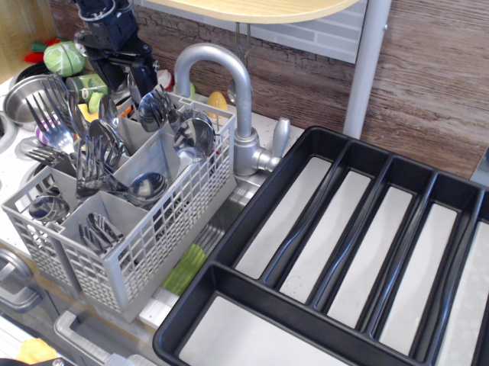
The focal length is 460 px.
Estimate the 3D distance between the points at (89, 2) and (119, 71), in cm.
12.0
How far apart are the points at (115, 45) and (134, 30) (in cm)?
3.4
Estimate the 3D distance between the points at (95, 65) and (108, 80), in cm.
2.7
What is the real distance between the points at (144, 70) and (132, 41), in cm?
3.4
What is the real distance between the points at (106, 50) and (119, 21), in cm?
3.6
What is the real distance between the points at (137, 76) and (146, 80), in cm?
2.0
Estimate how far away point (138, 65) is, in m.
0.524
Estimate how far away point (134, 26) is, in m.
0.537
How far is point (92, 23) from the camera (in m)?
0.503
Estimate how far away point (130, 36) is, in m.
0.534
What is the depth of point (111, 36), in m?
0.508
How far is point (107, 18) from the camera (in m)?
0.494
